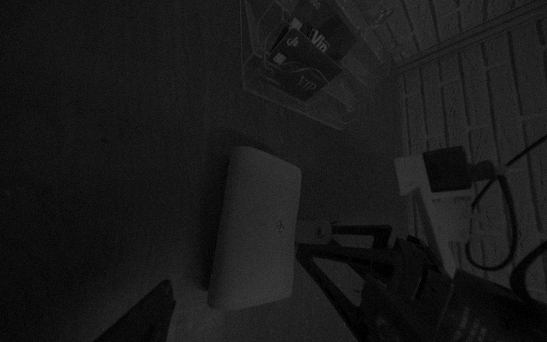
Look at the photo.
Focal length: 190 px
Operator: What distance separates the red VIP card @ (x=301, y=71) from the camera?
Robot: 19.4 centimetres
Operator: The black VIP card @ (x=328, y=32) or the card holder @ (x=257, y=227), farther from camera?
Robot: the black VIP card
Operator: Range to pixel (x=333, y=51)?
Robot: 19.4 centimetres
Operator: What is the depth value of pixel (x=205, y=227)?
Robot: 14.7 centimetres
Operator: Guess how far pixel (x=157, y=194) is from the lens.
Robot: 12.6 centimetres
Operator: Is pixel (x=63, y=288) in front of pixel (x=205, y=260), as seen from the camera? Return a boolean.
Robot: true
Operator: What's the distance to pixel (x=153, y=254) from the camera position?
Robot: 12.3 centimetres
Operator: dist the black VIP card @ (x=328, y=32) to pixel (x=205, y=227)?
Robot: 19.5 centimetres
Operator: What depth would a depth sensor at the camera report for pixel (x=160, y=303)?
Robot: 8.3 centimetres
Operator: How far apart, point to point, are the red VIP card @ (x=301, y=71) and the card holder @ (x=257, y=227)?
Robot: 15.0 centimetres
